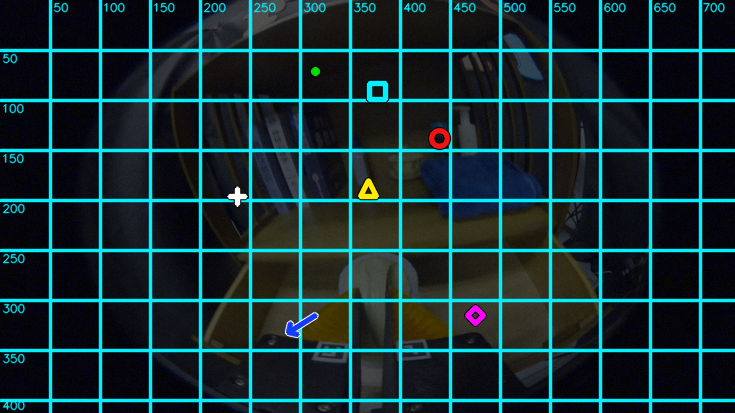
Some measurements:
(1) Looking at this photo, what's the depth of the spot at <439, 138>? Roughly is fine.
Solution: About 0.40 m
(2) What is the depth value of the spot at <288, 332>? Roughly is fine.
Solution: About 0.26 m
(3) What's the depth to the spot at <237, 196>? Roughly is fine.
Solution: About 0.61 m
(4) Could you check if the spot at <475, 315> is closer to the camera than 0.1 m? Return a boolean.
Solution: False
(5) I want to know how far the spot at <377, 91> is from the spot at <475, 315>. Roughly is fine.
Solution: About 0.59 m
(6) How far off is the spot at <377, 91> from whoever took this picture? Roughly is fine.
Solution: About 0.44 m
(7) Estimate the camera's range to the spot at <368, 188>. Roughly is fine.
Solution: About 0.47 m
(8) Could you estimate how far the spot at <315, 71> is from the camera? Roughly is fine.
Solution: About 0.38 m
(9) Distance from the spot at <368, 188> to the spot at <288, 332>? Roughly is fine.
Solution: About 0.39 m
